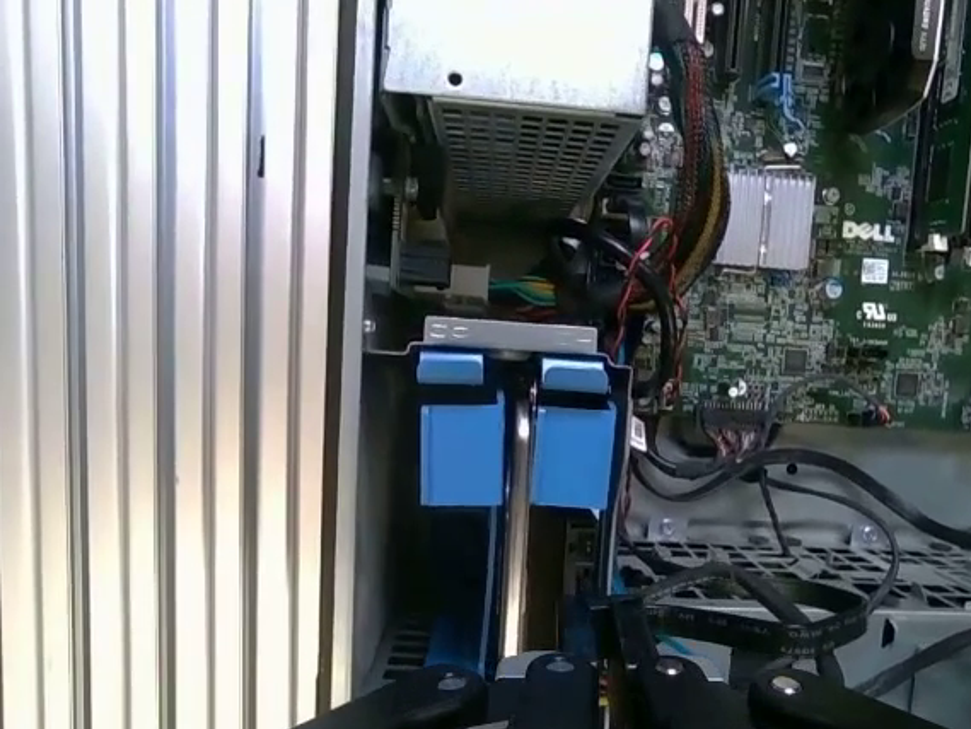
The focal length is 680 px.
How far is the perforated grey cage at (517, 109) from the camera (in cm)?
16.5
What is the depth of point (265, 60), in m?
0.30
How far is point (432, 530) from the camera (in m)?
0.30
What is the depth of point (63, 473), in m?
0.30
